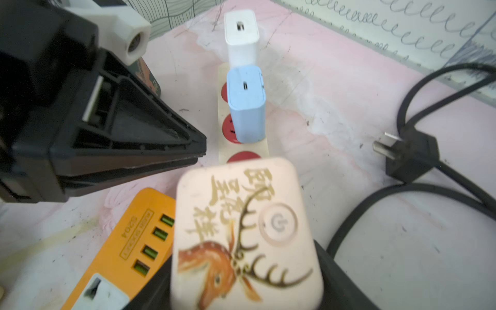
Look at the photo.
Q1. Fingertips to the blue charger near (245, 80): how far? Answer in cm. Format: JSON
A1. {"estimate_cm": 11.0}

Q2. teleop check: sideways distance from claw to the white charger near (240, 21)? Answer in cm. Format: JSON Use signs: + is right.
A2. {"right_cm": -0.6}

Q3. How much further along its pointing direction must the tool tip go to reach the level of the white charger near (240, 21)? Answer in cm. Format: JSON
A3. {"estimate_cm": 11.0}

